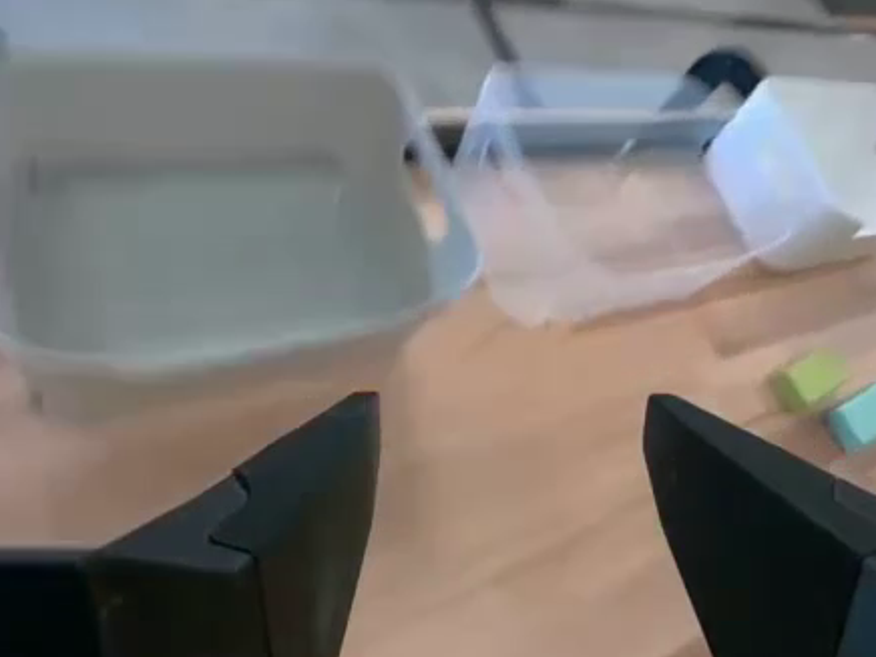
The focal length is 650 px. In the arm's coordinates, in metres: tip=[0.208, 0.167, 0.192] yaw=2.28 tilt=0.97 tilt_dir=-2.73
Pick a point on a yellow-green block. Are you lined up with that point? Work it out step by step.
Yellow-green block: at (814, 376)
Going straight down, the gripper lands at: (297, 599)
Offset right in the picture ≈ 0.336 m
Offset up in the picture ≈ 0.163 m
Picture right, in the arm's axes = (cos(yaw), sin(yaw)) = (cos(2.28), sin(2.28)) = (-0.651, 0.759)
Picture up, in the arm's axes = (-sin(yaw), cos(yaw)) = (-0.759, -0.651)
Move = offset right · picture right + offset up · picture up = 0.336 · (-0.651, 0.759) + 0.163 · (-0.759, -0.651) = (-0.342, 0.149) m
Goal = tip + move = (0.208, 0.167) + (-0.342, 0.149) = (-0.134, 0.316) m
Distance to move = √((-0.342)² + 0.149²) = 0.373 m
Lined up (within 0.02 m)? 0.373 ≥ 0.02, so no
